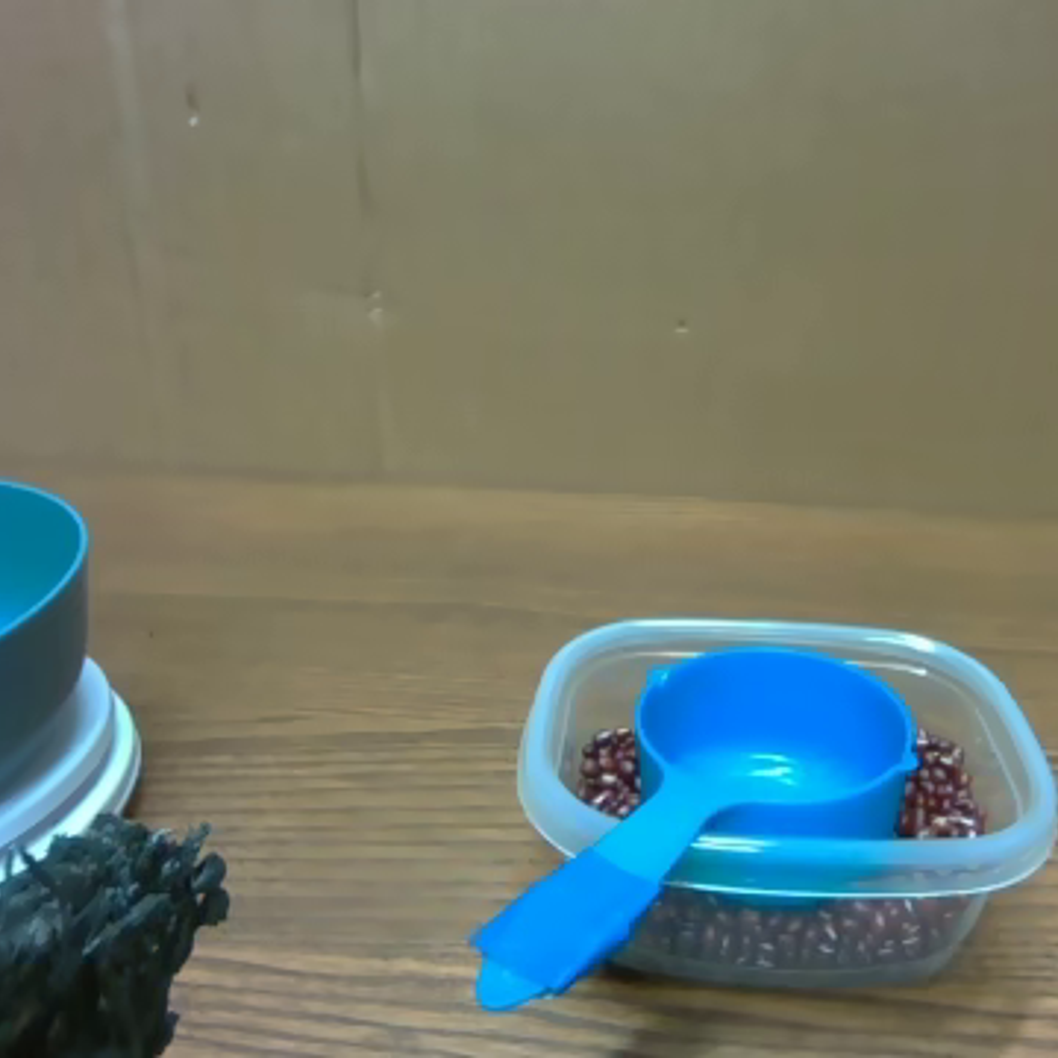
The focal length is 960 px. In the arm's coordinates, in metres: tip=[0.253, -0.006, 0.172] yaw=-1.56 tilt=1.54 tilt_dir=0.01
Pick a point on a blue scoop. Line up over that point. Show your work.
Blue scoop: at (777, 733)
Going straight down, the gripper lands: below the image
Gap right in the image ≈ 0.047 m
Gap up in the image ≈ 0.202 m
Image right, in the arm's axes = (cos(yaw), sin(yaw)) = (cos(-1.56), sin(-1.56)) = (0.011, -1.000)
Image up, in the arm's axes = (-sin(yaw), cos(yaw)) = (1.000, 0.011)
Move = gap right × image right + gap up × image up = 0.047 × (0.011, -1.000) + 0.202 × (1.000, 0.011) = (0.203, -0.045) m
Target = tip + move = (0.253, -0.006) + (0.203, -0.045) = (0.456, -0.051) m
Length of the move = √(0.203² + (-0.045)²) = 0.208 m
Lined up already (within 0.02 m)? 0.208 ≥ 0.02, so no
